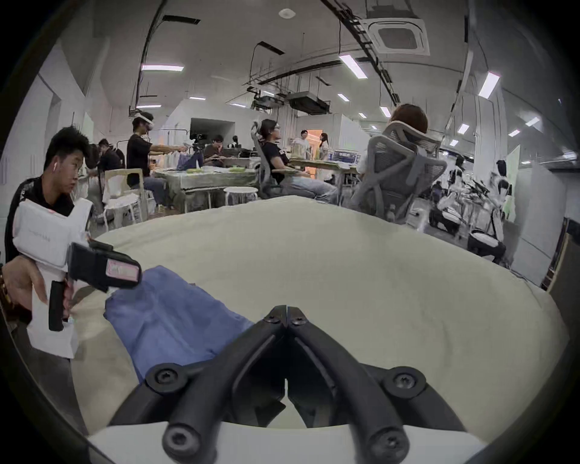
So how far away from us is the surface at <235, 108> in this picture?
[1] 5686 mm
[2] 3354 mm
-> 1
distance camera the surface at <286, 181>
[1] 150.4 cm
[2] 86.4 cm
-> 1
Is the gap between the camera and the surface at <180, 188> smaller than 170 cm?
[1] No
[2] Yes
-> 2
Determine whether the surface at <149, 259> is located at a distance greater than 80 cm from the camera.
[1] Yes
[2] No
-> 2
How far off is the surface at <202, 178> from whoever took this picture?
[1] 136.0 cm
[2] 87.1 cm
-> 1
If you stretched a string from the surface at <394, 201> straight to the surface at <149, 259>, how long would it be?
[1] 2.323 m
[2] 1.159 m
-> 2
